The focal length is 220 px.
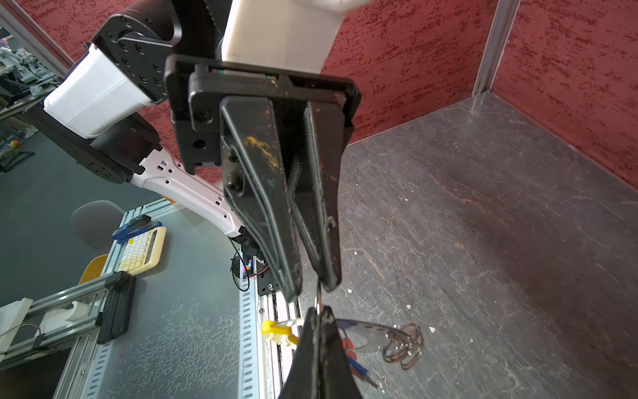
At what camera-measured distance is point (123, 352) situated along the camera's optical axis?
1.714ft

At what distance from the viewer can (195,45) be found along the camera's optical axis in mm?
171

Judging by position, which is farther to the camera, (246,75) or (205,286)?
(205,286)

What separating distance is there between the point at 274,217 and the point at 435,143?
26.37 inches

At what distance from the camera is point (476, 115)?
2.160 feet

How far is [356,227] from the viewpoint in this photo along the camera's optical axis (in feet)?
1.817

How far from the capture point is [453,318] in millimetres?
401

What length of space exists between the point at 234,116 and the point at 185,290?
62.3cm

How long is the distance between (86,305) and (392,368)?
0.799m

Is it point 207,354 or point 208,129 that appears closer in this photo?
point 208,129

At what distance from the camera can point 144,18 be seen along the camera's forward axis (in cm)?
16.3

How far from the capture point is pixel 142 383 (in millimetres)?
473

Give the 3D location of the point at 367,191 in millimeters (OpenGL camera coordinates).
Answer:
(141, 6, -606)

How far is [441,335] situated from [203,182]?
1.650ft

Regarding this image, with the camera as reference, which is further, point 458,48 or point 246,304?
point 458,48

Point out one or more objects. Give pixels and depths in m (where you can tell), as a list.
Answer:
- cream calculator (142, 250): 0.660 m
- red-headed key (348, 344)

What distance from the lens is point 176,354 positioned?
19.23 inches

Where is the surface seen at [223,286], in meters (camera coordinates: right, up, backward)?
(-0.226, -0.214, -0.554)
